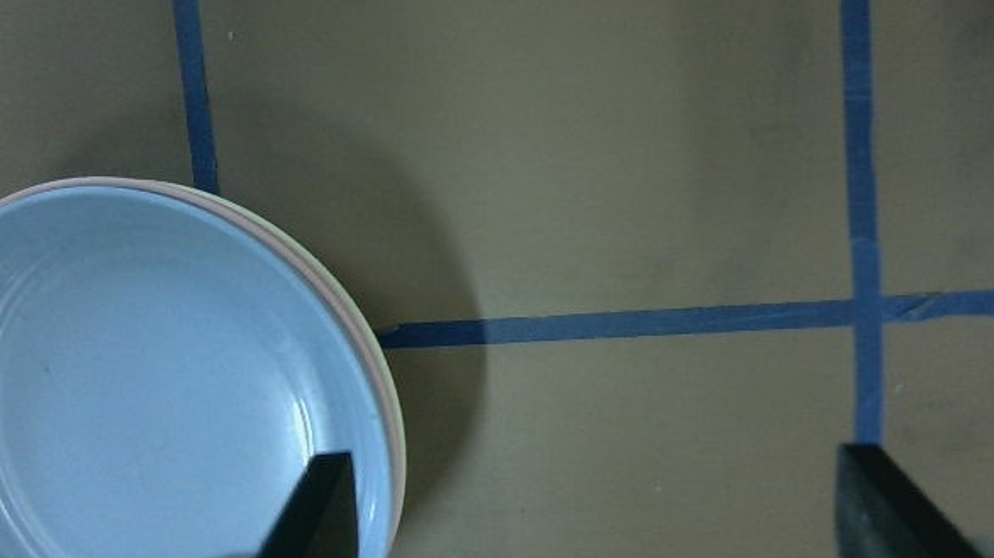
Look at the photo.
Looking at the image, is the blue plate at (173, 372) situated on the gripper's left or right?
left
